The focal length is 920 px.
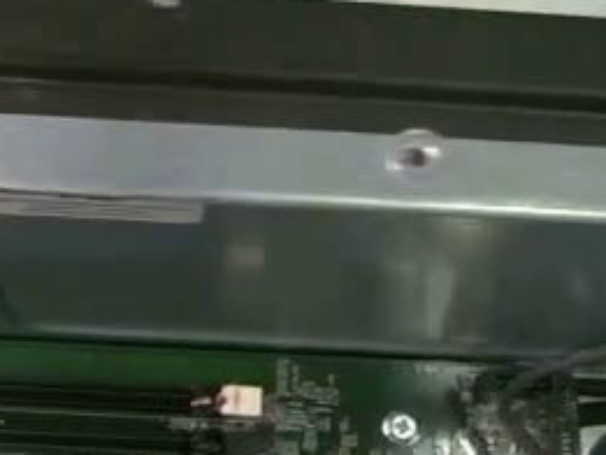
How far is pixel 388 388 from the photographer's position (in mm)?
230

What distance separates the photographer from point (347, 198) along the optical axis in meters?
0.081

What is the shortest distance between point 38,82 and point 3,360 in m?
0.151

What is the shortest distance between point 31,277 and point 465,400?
0.387 ft

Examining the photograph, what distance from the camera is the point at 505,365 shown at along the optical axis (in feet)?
0.750

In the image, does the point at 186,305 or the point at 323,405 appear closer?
the point at 186,305

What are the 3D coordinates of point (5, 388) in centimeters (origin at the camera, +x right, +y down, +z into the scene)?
(-7.1, 3.9, 21.1)

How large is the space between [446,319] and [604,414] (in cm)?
8.5

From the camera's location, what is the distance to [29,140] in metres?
0.076

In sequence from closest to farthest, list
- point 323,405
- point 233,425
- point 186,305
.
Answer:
point 186,305
point 233,425
point 323,405

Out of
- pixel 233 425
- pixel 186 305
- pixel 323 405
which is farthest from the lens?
pixel 323 405

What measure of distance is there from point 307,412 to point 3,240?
110 mm

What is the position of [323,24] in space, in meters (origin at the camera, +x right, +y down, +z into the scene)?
(0.002, -0.018, 0.083)

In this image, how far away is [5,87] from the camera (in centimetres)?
7.7

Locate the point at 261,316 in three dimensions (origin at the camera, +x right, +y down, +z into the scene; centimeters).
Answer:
(-0.9, 1.8, 18.7)

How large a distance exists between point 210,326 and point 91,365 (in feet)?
0.122

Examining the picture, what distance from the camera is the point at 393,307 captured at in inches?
7.10

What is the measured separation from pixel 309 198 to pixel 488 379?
16.4cm

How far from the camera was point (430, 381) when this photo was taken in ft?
0.760

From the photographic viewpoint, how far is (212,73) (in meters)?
0.080

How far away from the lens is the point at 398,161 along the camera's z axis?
0.083m

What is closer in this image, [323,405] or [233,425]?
[233,425]
